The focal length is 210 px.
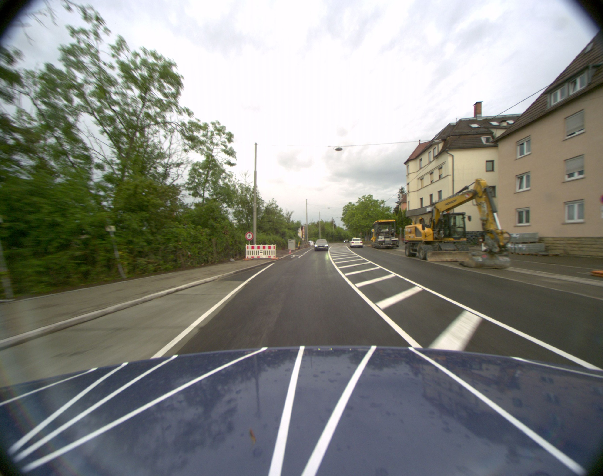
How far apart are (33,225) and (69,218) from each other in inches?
31.1

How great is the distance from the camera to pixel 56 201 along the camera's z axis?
603 cm

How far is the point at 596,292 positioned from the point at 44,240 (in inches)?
640

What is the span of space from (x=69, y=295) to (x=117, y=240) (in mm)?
2270

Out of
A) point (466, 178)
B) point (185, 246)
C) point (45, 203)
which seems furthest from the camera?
point (466, 178)

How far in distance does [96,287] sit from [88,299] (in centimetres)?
124

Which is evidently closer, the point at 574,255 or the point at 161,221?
the point at 161,221

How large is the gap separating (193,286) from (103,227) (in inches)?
137

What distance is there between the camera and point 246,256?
636 inches

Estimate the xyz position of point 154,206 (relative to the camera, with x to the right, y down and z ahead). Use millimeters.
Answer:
(-5690, -1319, 8130)

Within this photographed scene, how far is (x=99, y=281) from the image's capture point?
686 centimetres

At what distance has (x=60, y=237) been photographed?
19.7ft

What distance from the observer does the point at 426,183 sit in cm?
3299

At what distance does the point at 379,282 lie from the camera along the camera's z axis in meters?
8.29

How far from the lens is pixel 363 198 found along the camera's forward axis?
5918 centimetres

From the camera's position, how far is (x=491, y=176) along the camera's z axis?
26235 millimetres

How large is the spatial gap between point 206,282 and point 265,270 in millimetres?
3617

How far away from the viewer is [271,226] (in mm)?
26374

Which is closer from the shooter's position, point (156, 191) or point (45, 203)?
point (45, 203)

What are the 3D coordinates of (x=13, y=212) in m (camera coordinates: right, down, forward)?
(-8.12, -0.77, 5.94)

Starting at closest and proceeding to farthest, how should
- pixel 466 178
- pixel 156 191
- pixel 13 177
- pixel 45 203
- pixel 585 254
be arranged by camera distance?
1. pixel 13 177
2. pixel 45 203
3. pixel 156 191
4. pixel 585 254
5. pixel 466 178

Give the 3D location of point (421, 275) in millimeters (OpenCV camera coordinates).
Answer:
(5304, 1589, 9483)

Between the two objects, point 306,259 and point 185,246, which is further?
point 306,259
